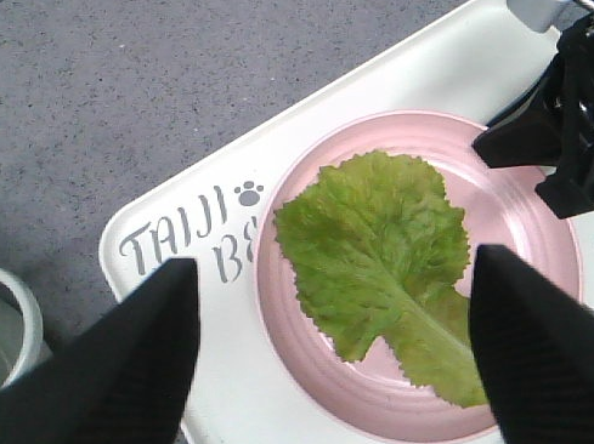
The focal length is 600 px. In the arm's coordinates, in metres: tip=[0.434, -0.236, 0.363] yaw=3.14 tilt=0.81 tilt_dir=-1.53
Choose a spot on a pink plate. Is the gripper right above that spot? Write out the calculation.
Pink plate: pixel (366, 394)
Spot straight below the gripper: (340, 375)
Error right in the image ≈ 0.015 m
Error up in the image ≈ -0.011 m
Image right, in the arm's axes = (cos(yaw), sin(yaw)) = (cos(3.14), sin(3.14)) = (-1.000, 0.002)
Image up, in the arm's axes = (-sin(yaw), cos(yaw)) = (-0.002, -1.000)
Move = error right × image right + error up × image up = 0.015 × (-1.000, 0.002) + (-0.011) × (-0.002, -1.000) = (-0.015, 0.011) m
Goal = tip + move = (0.434, -0.236) + (-0.015, 0.011) = (0.419, -0.225) m
Distance to move = √((-0.015)² + 0.011²) = 0.019 m
Lined up (within 0.02 m)? 0.019 < 0.02, so yes
